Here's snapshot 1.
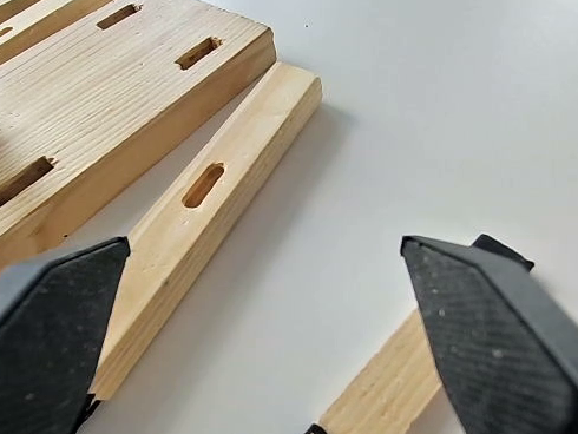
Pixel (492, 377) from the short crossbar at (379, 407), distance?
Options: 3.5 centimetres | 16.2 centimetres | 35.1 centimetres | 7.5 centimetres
7.5 centimetres
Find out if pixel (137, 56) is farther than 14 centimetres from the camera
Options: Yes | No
Yes
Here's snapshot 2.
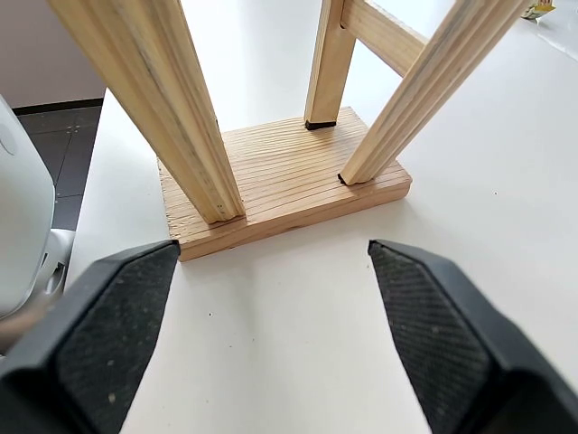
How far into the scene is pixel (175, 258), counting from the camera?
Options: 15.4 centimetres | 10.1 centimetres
10.1 centimetres
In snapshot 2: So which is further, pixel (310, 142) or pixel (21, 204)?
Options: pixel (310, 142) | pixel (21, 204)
pixel (310, 142)
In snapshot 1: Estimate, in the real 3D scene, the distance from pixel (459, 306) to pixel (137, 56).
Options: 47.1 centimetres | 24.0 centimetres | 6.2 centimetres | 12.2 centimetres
24.0 centimetres
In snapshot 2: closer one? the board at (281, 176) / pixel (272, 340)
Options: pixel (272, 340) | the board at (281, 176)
pixel (272, 340)
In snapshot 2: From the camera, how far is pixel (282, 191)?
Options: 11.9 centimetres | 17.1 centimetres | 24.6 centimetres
24.6 centimetres
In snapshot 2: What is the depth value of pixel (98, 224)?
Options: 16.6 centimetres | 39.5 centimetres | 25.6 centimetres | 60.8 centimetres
25.6 centimetres
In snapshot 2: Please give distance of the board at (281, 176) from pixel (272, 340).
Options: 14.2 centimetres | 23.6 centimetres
14.2 centimetres
